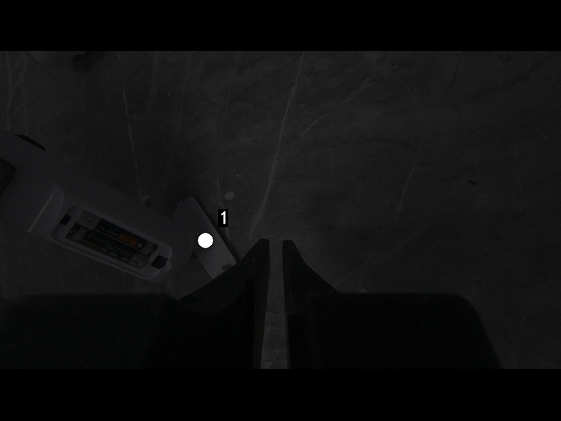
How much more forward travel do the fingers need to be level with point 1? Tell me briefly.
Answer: 0.035 m ahead.
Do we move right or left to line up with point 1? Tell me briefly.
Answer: Point 1? left.
